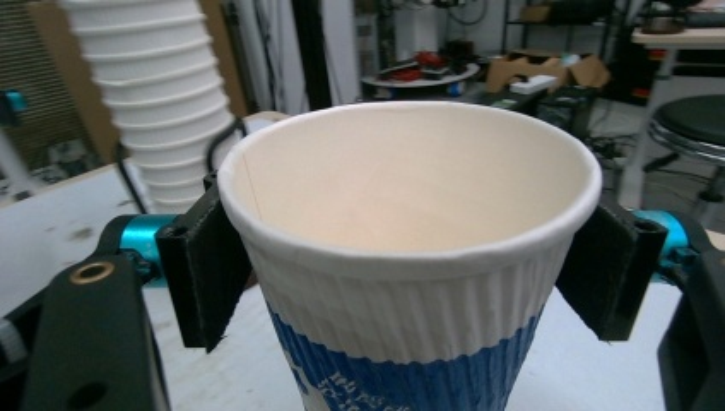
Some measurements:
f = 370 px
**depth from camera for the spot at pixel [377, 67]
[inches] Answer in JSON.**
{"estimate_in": 119.5}

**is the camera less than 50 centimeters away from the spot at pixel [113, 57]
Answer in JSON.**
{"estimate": true}

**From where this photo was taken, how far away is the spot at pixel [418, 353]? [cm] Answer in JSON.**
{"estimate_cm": 6.1}

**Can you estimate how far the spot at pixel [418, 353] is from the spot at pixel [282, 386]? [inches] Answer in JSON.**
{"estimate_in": 8.0}

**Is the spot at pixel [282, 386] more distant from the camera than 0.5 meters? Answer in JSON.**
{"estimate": false}

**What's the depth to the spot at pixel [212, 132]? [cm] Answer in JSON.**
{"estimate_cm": 26.4}

